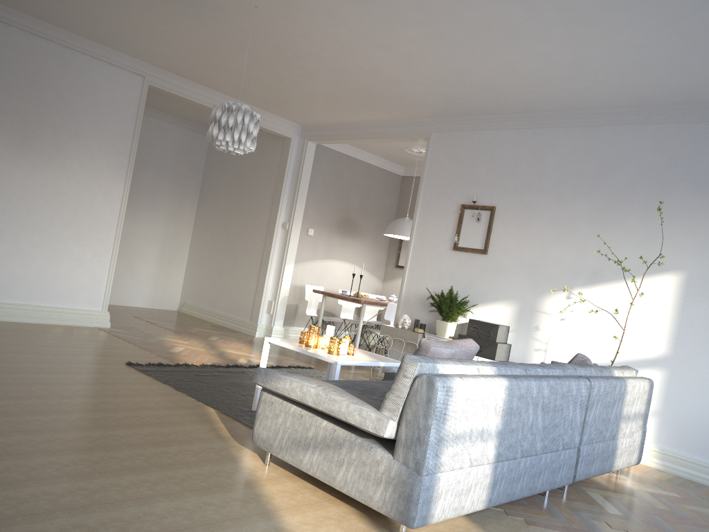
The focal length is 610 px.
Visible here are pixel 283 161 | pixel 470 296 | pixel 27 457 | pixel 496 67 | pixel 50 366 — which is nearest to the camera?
pixel 27 457

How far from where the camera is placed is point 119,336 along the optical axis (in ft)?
20.0

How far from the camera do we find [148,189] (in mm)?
8730

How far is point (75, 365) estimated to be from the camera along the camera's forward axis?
4.51 m

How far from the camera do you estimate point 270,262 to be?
7.95m

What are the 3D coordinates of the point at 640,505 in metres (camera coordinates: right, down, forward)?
(1.67, 1.34, 3.60)

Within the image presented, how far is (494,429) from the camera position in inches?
108

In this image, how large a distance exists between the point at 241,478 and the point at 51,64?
4.76 m

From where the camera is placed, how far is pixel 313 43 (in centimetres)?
492

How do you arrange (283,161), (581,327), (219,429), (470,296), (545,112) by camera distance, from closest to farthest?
(219,429)
(581,327)
(545,112)
(470,296)
(283,161)

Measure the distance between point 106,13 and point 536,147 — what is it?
3.92 m

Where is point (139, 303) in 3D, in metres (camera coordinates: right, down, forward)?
(-3.10, 0.39, 8.86)

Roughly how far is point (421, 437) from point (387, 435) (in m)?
0.15

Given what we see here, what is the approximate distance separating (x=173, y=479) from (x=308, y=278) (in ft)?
19.1

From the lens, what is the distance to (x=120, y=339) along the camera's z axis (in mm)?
5967

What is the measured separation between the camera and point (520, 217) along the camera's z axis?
5.71m

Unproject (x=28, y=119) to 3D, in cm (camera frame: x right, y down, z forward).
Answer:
(-304, -145, 572)

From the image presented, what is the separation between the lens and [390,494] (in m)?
2.47

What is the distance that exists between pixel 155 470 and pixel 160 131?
6.90m

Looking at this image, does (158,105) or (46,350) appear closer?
(46,350)

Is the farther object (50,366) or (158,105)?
(158,105)

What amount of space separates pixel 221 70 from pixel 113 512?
4.84 meters

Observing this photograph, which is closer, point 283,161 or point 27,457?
point 27,457
